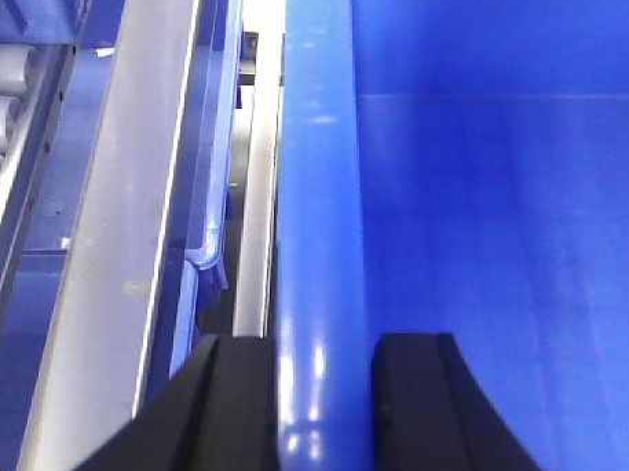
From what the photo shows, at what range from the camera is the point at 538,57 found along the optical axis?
0.998ft

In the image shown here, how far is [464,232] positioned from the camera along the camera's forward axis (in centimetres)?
30.5

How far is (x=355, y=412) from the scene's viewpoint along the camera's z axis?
0.328 feet

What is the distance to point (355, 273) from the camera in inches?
4.59

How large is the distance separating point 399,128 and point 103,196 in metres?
0.139

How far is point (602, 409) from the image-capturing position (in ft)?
0.902

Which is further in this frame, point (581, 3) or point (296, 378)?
point (581, 3)

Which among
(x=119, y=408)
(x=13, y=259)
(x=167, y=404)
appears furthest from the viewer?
(x=13, y=259)

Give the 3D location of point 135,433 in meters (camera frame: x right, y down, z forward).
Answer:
(-0.022, 0.024, 0.086)

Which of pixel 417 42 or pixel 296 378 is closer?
pixel 296 378

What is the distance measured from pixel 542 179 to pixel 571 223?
2.4cm

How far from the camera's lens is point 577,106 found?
32.9 centimetres

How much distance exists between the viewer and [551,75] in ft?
1.037

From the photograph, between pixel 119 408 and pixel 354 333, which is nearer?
pixel 354 333

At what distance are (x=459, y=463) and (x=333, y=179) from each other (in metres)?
0.057

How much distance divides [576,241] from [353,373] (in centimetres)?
22.9

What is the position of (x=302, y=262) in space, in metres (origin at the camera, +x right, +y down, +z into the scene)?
(-0.002, 0.005, 0.116)

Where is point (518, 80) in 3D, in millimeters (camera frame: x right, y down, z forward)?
(97, -74, 320)

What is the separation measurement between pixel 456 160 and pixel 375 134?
0.132 feet

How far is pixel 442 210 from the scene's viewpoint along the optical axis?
309mm

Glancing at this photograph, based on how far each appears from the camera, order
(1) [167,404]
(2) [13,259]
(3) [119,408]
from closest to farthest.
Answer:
1. (1) [167,404]
2. (3) [119,408]
3. (2) [13,259]

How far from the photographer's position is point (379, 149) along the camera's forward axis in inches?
12.47
